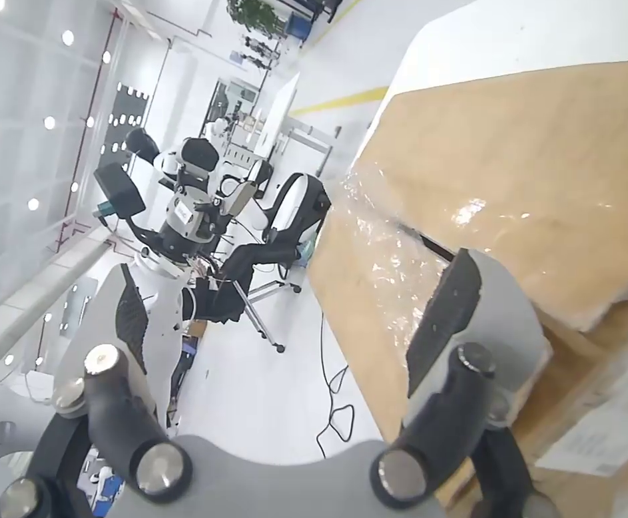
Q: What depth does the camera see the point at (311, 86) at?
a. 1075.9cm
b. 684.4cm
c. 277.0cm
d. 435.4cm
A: d
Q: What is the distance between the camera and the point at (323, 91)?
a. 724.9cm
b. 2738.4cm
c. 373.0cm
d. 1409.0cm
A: c
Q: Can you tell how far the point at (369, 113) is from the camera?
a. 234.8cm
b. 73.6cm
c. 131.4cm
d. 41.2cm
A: a
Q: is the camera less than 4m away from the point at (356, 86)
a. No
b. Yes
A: b
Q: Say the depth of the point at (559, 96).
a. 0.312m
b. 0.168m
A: b
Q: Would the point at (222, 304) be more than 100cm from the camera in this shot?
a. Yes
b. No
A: a
